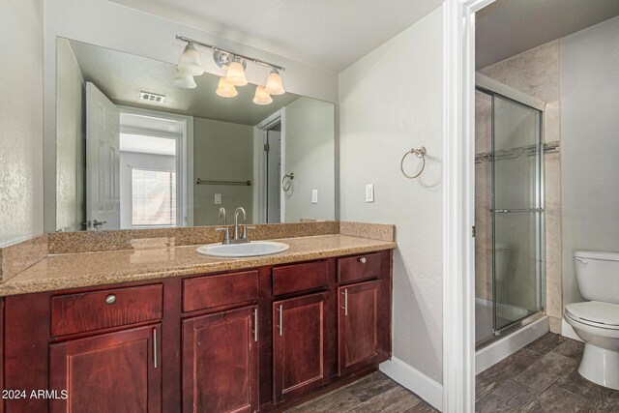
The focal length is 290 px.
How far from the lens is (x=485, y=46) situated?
230 cm

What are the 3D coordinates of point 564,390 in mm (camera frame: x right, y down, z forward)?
(1466, 1057, 1674)

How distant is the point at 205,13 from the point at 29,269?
1.46 m

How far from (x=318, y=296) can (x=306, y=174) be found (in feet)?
3.24

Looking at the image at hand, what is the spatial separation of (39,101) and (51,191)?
0.40 m

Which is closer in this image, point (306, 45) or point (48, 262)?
point (48, 262)

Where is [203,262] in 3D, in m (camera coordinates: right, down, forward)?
(-0.44, 0.24, 1.22)

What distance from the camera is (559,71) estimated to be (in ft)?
7.64

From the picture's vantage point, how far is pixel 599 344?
1.74 m

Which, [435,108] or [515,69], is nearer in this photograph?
[435,108]

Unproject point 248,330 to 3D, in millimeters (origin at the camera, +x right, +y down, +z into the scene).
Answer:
(-275, 555, 1304)

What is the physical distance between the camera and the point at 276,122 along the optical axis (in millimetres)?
2078

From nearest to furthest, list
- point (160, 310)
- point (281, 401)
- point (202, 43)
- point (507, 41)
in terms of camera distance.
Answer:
point (160, 310), point (281, 401), point (202, 43), point (507, 41)

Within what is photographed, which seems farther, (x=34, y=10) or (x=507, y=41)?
(x=507, y=41)

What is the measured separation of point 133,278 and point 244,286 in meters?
0.43

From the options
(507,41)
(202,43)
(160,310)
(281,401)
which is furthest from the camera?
(507,41)

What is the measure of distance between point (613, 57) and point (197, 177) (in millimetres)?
3026

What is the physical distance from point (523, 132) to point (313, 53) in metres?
1.85

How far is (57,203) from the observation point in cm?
137

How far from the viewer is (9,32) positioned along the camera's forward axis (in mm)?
1013

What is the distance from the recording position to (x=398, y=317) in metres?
1.80

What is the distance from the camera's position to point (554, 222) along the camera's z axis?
7.83 feet

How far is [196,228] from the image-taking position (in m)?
1.75
